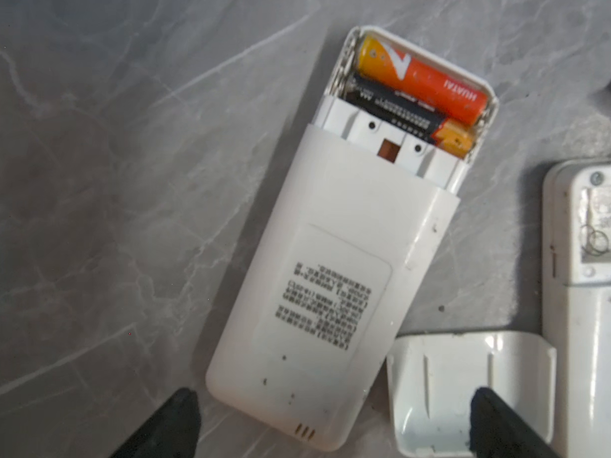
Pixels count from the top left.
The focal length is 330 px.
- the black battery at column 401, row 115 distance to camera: 10 cm
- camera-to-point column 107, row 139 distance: 13 cm
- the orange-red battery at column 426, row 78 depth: 10 cm
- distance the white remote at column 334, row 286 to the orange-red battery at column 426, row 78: 7 cm
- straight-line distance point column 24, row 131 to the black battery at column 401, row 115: 14 cm
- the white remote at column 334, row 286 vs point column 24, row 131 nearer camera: the white remote at column 334, row 286
